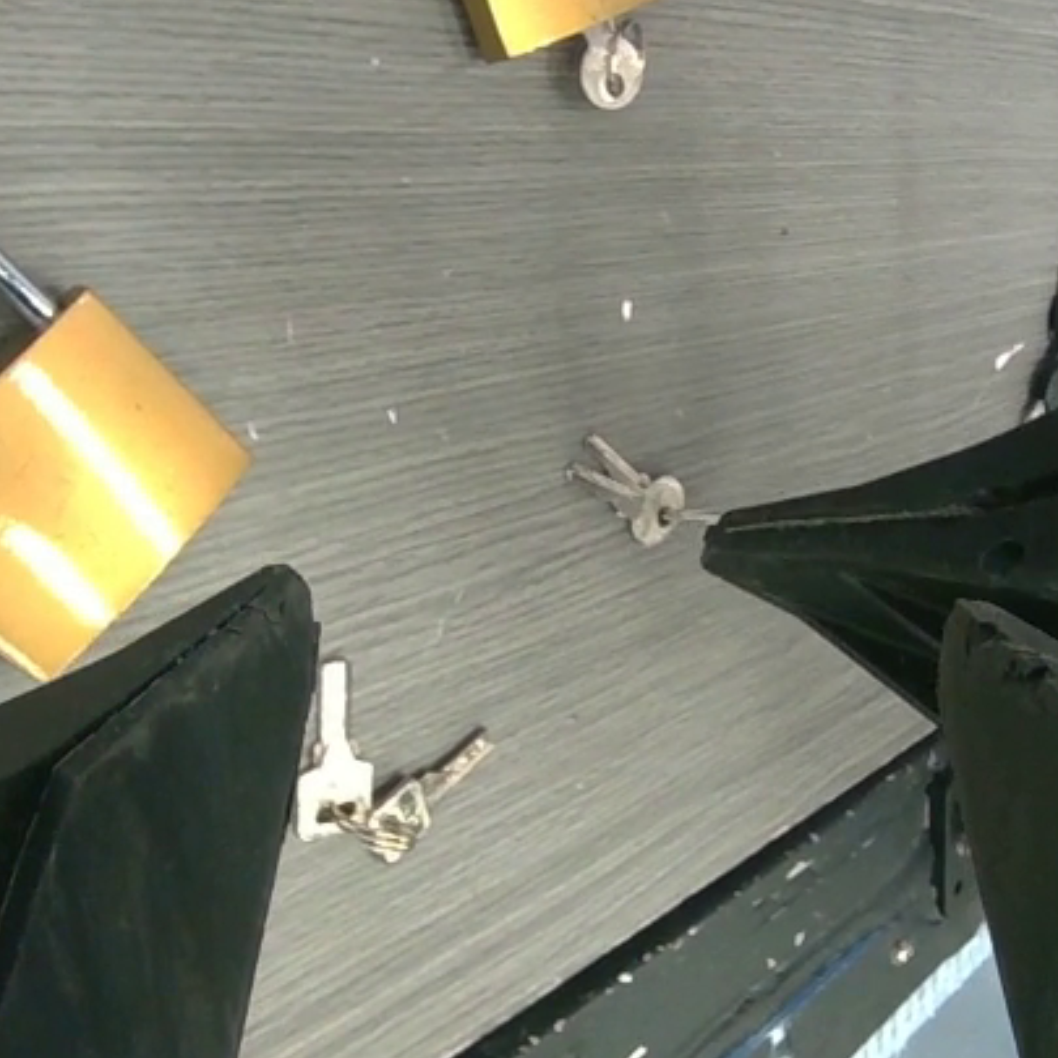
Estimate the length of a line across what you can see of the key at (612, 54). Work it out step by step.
Actual size: about 2.1 cm
Edges: (612, 22), (612, 108)
Size in the image = 108 - 22 = 86 px
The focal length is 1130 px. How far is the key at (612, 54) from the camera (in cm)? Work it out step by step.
Distance = focal length * actual size / size in the image = 1130 * 2.1 / 86 = 27.6 cm
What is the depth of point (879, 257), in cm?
40.4
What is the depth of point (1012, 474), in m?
0.236
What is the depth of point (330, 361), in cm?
24.8
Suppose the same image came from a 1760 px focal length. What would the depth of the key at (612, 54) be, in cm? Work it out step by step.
Distance = focal length * actual size / size in the image = 1760 * 2.1 / 86 = 43.0 cm
